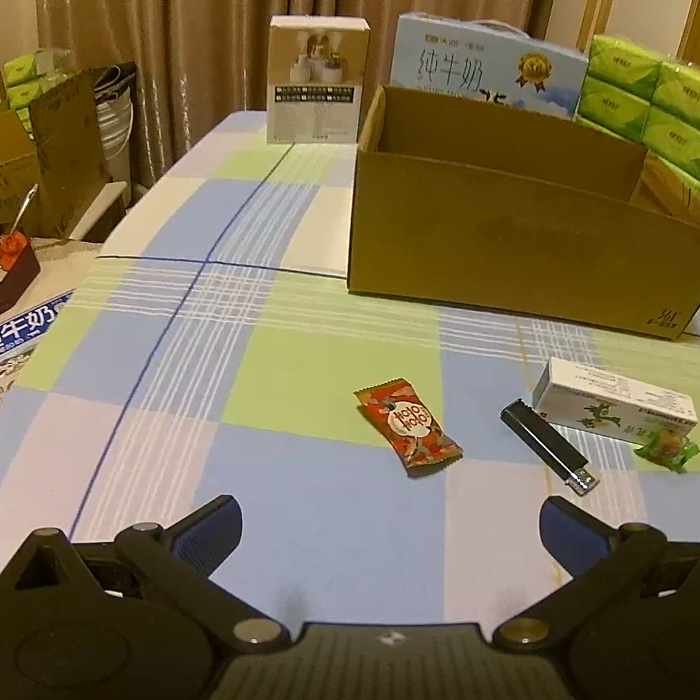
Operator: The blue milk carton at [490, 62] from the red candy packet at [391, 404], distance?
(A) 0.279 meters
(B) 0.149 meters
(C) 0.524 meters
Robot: C
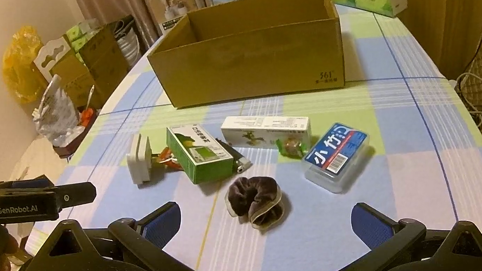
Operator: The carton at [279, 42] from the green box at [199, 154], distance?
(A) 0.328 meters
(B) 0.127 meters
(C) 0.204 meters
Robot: C
